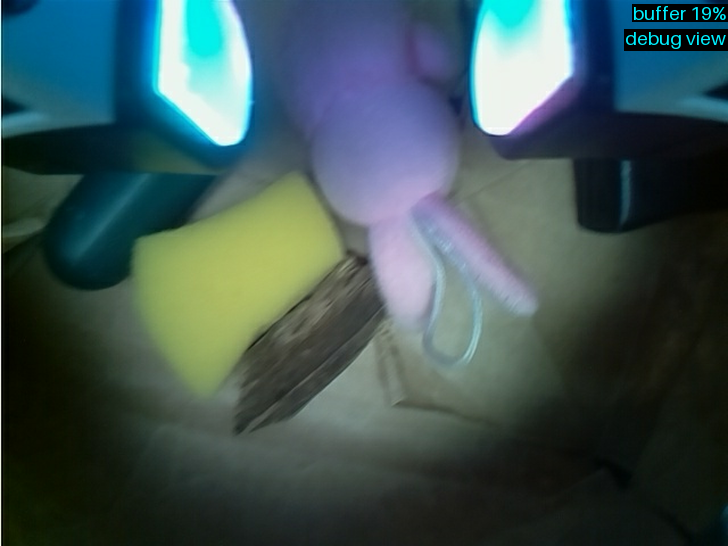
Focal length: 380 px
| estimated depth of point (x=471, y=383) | 13 cm |
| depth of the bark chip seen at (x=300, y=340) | 11 cm |
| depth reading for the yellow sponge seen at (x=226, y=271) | 9 cm |
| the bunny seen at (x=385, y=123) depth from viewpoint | 9 cm |
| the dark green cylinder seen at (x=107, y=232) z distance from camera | 9 cm |
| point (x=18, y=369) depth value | 10 cm |
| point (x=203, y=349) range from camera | 9 cm |
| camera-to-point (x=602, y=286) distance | 13 cm |
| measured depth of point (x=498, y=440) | 13 cm |
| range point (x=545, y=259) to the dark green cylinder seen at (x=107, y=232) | 13 cm |
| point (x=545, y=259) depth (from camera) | 13 cm |
